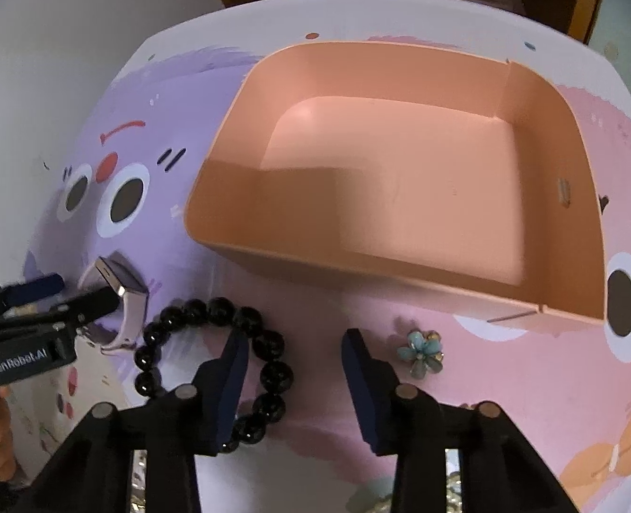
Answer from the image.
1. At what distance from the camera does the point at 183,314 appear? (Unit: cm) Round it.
Roughly 14 centimetres.
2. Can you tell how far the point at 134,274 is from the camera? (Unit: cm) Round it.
Roughly 17 centimetres.
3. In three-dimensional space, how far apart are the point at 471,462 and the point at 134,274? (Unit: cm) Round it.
Roughly 20 centimetres.
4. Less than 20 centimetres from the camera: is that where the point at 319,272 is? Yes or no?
Yes.
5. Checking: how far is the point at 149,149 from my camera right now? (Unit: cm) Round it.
Roughly 20 centimetres.
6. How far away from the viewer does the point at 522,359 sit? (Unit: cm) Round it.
Roughly 11 centimetres.
